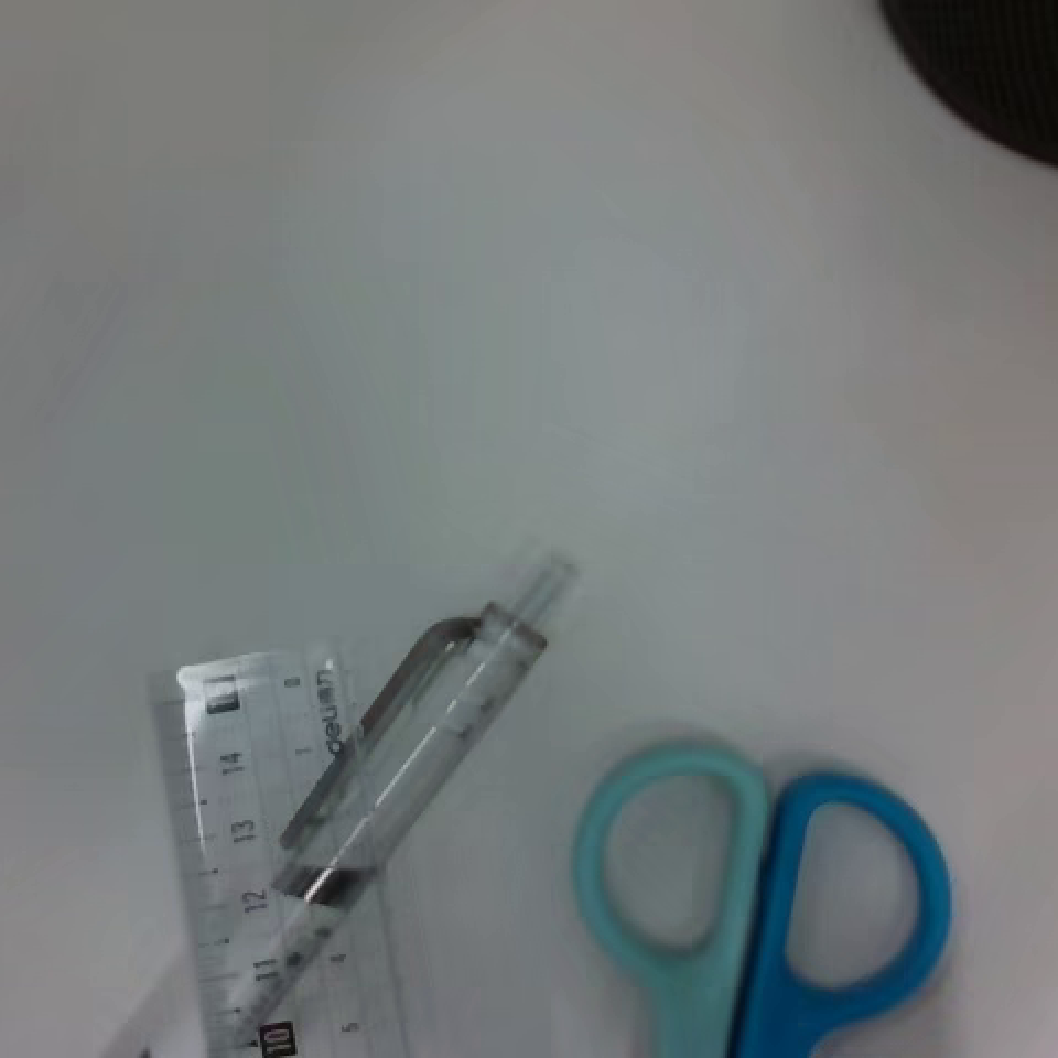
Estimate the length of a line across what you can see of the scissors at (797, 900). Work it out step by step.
Real size ≈ 5.2 cm
Edge pixels: (578, 900), (951, 900)
Size in pixels = 951 − 578 = 373 px
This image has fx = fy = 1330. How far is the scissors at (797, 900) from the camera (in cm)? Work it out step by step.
Depth = focal length × real size ÷ size in pixels = 1330 × 5.2 ÷ 373 = 18.5 cm
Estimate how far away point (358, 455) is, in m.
0.208
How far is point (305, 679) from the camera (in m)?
0.203
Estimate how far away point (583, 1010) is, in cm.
19.5
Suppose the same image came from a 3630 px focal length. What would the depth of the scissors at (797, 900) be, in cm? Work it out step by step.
Depth = focal length × real size ÷ size in pixels = 3630 × 5.2 ÷ 373 = 50.6 cm
